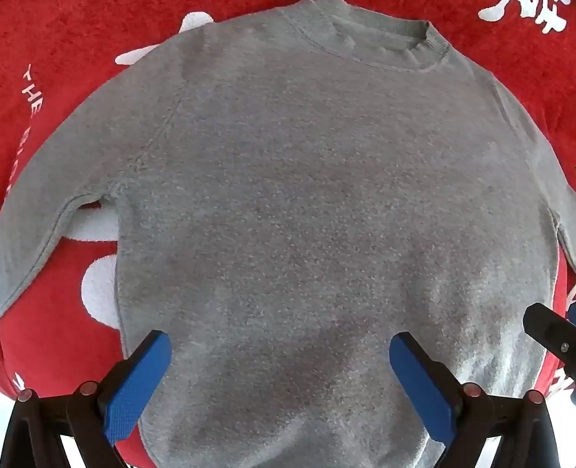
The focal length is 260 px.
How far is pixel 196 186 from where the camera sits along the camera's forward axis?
5.60 inches

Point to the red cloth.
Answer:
(64, 52)

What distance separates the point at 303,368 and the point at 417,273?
83 mm

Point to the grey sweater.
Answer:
(319, 231)

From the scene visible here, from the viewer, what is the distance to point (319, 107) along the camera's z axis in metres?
0.15

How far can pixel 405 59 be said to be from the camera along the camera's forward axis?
0.538ft

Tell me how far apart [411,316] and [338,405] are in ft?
0.21

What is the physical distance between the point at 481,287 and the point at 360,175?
10.8 centimetres

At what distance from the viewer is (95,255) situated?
0.13 metres

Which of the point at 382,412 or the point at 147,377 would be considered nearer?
the point at 147,377

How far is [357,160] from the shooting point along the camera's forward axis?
147 mm

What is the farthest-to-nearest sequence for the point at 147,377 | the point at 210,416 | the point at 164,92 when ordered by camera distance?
the point at 164,92 → the point at 210,416 → the point at 147,377

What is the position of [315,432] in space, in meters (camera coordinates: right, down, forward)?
(0.017, 0.109, 0.115)

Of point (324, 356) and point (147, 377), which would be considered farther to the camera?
point (324, 356)

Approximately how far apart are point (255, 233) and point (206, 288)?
0.127 ft

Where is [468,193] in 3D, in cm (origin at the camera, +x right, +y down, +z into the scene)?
(12.4, -3.0, 14.9)

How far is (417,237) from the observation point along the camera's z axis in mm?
142

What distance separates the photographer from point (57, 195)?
130 mm

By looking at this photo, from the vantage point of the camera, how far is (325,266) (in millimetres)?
137
